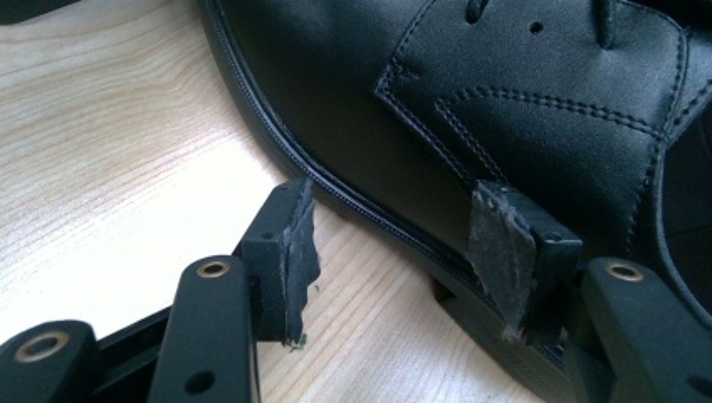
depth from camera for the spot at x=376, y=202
0.138 m

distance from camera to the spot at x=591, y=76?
0.092 m

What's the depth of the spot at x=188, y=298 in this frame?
0.063 m

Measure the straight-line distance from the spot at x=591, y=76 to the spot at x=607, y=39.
0.010 m

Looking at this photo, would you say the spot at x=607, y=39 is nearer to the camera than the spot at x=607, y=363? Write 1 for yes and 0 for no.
0

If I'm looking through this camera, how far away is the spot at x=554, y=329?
0.078 m

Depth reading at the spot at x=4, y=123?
0.124 m

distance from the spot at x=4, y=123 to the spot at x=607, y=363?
0.184 m

